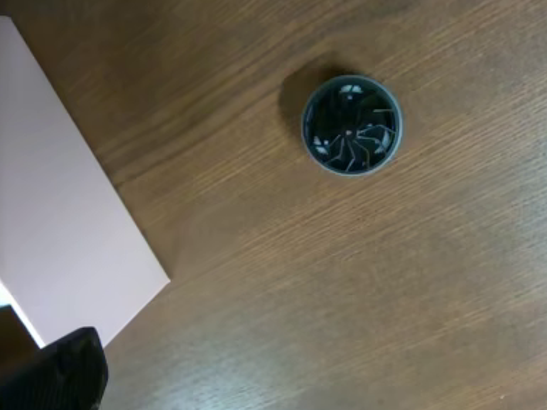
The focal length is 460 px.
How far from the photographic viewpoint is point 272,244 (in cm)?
29.1

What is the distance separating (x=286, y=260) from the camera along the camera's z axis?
0.292 meters

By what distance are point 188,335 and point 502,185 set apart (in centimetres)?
22.7

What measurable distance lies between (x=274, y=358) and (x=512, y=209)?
0.181 meters

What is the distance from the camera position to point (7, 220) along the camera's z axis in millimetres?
228

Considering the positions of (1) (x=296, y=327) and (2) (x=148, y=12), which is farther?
(1) (x=296, y=327)

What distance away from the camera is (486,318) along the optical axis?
0.272 m

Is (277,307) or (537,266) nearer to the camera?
(537,266)

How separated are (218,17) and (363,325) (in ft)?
0.671

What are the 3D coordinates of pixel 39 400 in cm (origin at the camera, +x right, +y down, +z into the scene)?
(-3.8, 3.2, 8.1)

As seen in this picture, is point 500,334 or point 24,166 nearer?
point 24,166

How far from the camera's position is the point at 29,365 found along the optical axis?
0.081m

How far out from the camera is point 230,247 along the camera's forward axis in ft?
0.980

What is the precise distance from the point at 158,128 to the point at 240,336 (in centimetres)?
14.7

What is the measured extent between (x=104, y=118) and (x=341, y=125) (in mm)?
149

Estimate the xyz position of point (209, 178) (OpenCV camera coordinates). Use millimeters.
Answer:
(-38, -17, 287)

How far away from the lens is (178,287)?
1.043 ft

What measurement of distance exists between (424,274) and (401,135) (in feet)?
0.305

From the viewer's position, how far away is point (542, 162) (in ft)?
0.771

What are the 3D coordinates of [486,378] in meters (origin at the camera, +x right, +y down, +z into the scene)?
(0.136, 0.111, 0.285)

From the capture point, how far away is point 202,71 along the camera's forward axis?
10.48 inches
